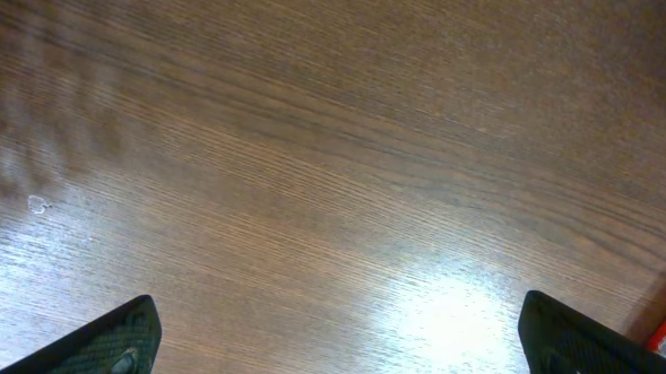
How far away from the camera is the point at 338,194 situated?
0.225 metres

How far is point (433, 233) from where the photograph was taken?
0.234m

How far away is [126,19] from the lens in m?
0.192

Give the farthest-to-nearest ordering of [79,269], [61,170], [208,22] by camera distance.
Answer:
1. [79,269]
2. [61,170]
3. [208,22]

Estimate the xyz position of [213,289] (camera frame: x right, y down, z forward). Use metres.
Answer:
(-0.081, 0.069, 0.249)

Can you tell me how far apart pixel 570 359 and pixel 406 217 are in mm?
156

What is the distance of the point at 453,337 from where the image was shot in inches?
10.37

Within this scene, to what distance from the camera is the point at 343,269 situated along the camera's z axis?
0.244m

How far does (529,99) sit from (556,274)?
0.403ft

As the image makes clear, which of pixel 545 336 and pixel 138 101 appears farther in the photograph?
pixel 138 101

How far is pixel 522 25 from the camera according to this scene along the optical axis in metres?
0.191

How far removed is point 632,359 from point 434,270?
0.187 metres

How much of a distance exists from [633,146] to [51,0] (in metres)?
0.334

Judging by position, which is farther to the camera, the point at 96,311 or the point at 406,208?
the point at 96,311

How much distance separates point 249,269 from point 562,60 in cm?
22.5

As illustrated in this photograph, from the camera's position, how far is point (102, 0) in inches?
7.43

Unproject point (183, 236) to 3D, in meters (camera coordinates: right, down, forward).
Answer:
(-0.095, 0.032, 0.235)

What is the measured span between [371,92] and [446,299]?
151mm

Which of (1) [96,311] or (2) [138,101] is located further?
(1) [96,311]

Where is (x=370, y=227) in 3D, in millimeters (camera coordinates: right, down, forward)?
(24, 26, 233)

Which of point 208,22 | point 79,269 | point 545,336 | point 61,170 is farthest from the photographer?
point 79,269

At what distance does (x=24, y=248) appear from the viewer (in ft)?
0.782

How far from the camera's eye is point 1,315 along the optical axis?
25.7 cm
